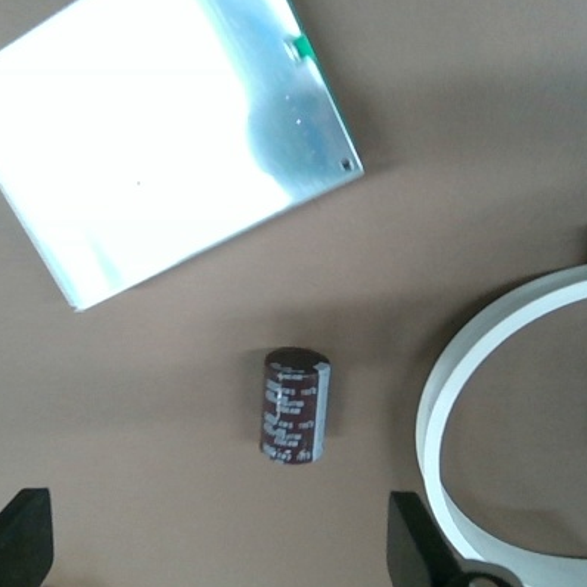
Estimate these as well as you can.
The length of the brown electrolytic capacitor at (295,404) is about 0.053 m.
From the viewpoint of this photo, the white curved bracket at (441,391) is 0.244 m away.
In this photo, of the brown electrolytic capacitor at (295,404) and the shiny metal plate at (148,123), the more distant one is the brown electrolytic capacitor.
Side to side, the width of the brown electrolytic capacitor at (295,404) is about 0.028 m.
